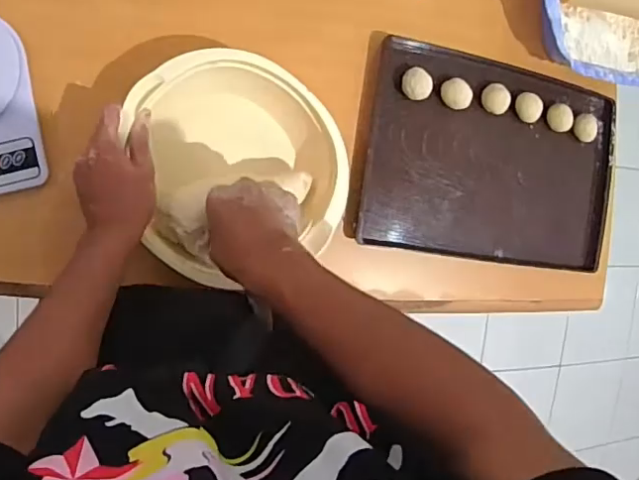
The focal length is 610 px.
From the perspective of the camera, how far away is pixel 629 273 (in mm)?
1730

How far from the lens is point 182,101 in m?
0.633

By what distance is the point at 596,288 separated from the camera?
80.3cm

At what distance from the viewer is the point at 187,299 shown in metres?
0.523

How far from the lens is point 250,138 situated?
2.156 feet

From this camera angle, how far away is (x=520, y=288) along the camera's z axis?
77.7 cm

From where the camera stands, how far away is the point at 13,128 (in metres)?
0.556

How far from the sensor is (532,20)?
2.409ft

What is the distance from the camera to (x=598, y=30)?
2.377 ft
